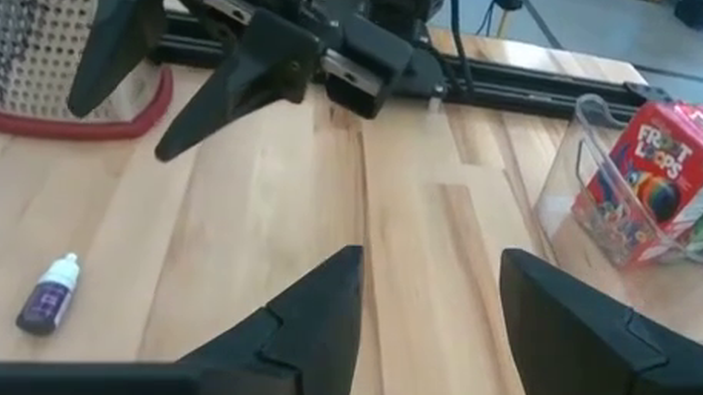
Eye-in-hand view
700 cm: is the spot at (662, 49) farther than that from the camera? No
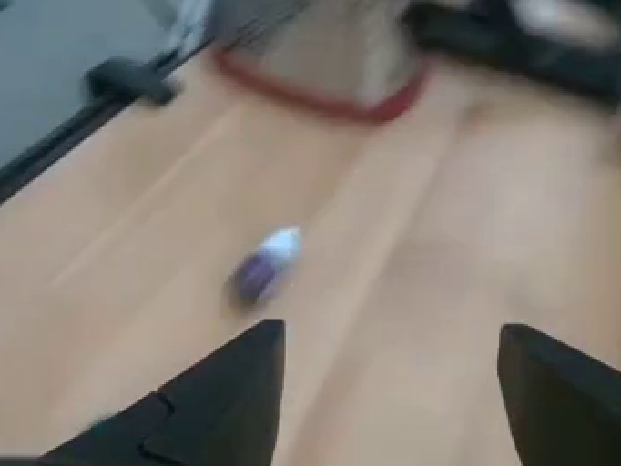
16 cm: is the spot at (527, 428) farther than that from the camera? No
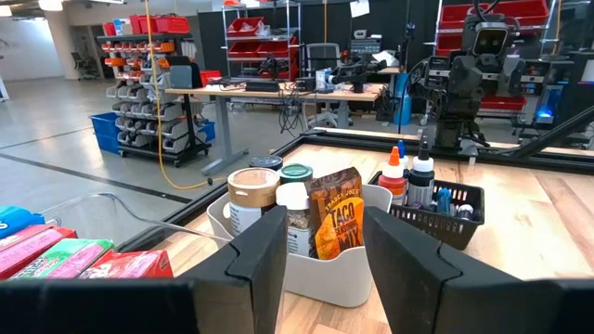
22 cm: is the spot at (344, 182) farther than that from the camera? Yes
